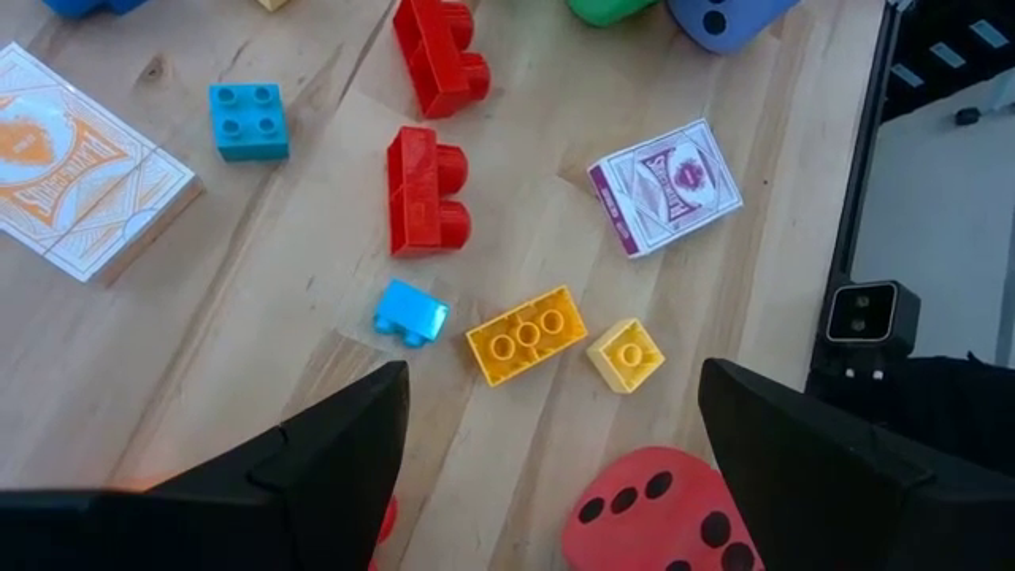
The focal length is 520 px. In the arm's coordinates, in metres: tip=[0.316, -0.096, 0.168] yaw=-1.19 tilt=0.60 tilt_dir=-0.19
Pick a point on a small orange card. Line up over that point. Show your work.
Small orange card: pixel (92, 183)
Where the gripper would land: (416, 373)
Gap right in the picture ≈ -0.147 m
Gap up in the picture ≈ 0.084 m
Picture right, in the arm's axes = (cos(yaw), sin(yaw)) = (cos(-1.19), sin(-1.19)) = (0.372, -0.928)
Picture up, in the arm's axes = (-sin(yaw), cos(yaw)) = (0.928, 0.372)
Move = gap right × picture right + gap up × picture up = -0.147 × (0.372, -0.928) + 0.084 × (0.928, 0.372) = (0.023, 0.168) m
New position = tip + move = (0.316, -0.096) + (0.023, 0.168) = (0.339, 0.072) m
Distance to move = √(0.023² + 0.168²) = 0.170 m
Lined up to begin with (within 0.02 m)? 0.170 ≥ 0.02, so no
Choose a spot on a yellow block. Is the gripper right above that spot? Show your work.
Yellow block: pixel (625, 356)
Where the gripper would land: (416, 373)
Gap right in the picture ≈ 0.122 m
Gap up in the picture ≈ 0.009 m
Picture right, in the arm's axes = (cos(yaw), sin(yaw)) = (cos(-1.19), sin(-1.19)) = (0.372, -0.928)
Picture up, in the arm's axes = (-sin(yaw), cos(yaw)) = (0.928, 0.372)
Move = gap right × picture right + gap up × picture up = 0.122 × (0.372, -0.928) + 0.009 × (0.928, 0.372) = (0.054, -0.110) m
New position = tip + move = (0.316, -0.096) + (0.054, -0.110) = (0.370, -0.206) m
Distance to move = √(0.054² + (-0.110)²) = 0.123 m
Lined up (within 0.02 m)? 0.123 ≥ 0.02, so no
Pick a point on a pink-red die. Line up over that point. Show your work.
Pink-red die: pixel (654, 521)
Where the gripper would land: (416, 373)
Gap right in the picture ≈ 0.101 m
Gap up in the picture ≈ -0.070 m
Picture right, in the arm's axes = (cos(yaw), sin(yaw)) = (cos(-1.19), sin(-1.19)) = (0.372, -0.928)
Picture up, in the arm's axes = (-sin(yaw), cos(yaw)) = (0.928, 0.372)
Move = gap right × picture right + gap up × picture up = 0.101 × (0.372, -0.928) + (-0.070) × (0.928, 0.372) = (-0.027, -0.120) m
New position = tip + move = (0.316, -0.096) + (-0.027, -0.120) = (0.289, -0.216) m
Distance to move = √((-0.027)² + (-0.120)²) = 0.123 m
Lined up to begin with (within 0.02 m)? 0.123 ≥ 0.02, so no
